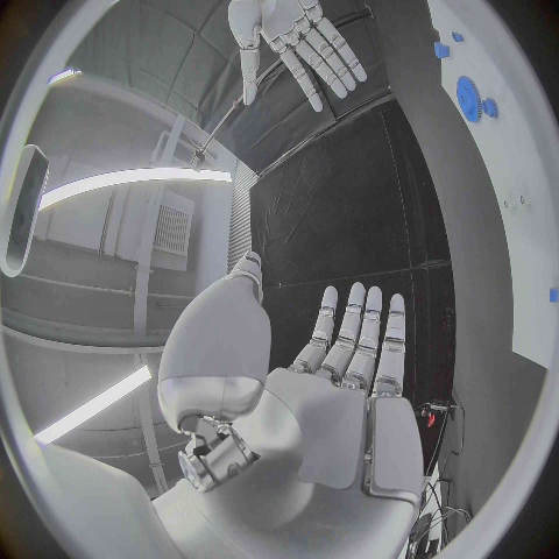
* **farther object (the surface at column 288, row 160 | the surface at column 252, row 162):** surface at column 252, row 162
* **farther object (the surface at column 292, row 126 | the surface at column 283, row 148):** surface at column 283, row 148
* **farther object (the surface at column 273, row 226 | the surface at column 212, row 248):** surface at column 212, row 248
